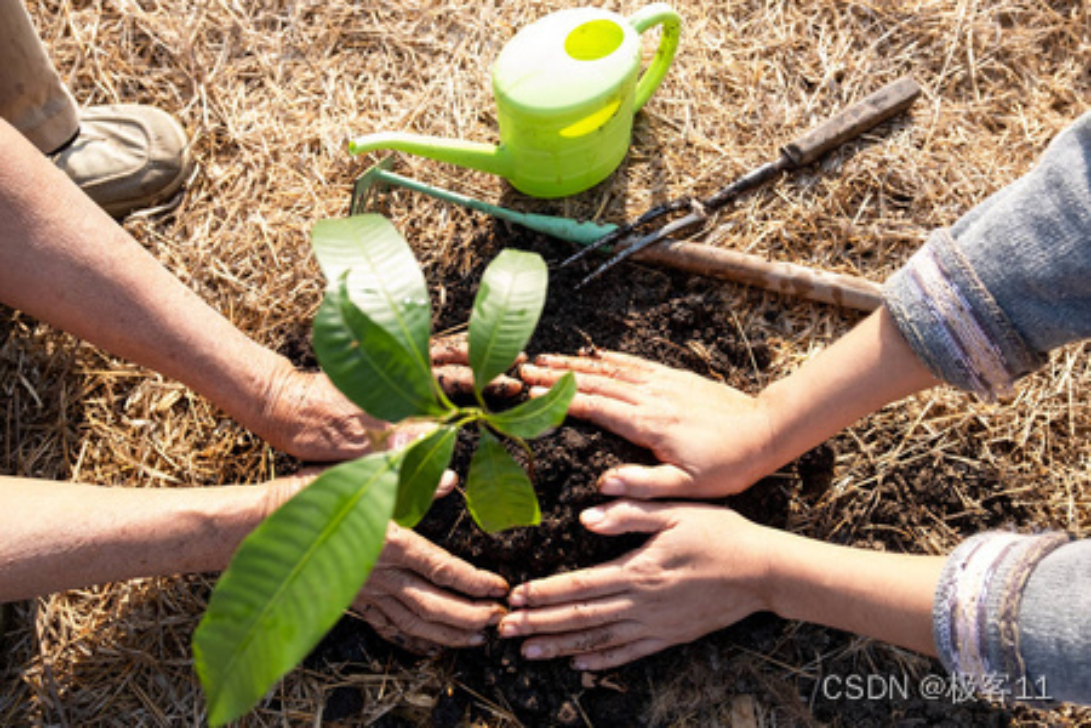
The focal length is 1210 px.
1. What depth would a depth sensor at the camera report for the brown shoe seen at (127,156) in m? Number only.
1.4
